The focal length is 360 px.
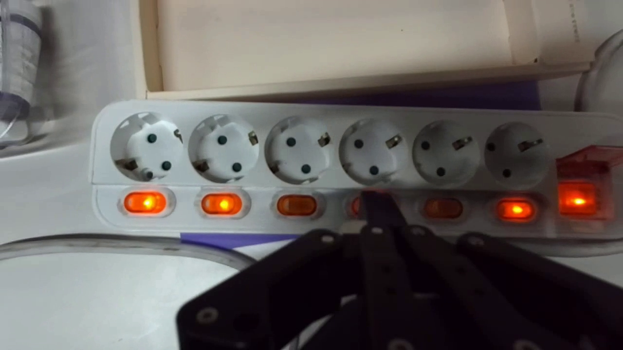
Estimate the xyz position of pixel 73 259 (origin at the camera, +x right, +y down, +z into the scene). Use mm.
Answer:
(-152, 52, 226)

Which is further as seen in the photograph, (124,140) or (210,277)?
(210,277)

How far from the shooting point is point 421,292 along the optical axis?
4.16 inches

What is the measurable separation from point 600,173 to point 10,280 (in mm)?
363

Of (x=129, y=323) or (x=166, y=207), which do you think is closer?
(x=166, y=207)

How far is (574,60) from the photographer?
226 millimetres

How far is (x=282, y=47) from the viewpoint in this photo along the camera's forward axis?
243mm

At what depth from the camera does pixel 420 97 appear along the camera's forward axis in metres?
0.25

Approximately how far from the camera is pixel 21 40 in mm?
211

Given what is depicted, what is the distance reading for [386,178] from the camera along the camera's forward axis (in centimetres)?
20.8

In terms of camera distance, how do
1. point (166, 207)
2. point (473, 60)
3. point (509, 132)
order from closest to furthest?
point (166, 207), point (509, 132), point (473, 60)

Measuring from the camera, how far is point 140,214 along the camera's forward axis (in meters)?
0.20

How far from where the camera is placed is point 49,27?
23.7 cm

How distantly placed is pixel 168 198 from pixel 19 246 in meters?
0.11

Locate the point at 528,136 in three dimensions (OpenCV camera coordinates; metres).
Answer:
(0.128, -0.024, 0.215)

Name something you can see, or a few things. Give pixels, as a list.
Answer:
- extension cord (336, 170)

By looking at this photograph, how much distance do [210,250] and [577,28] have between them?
27.3 centimetres

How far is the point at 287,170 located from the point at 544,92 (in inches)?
7.71
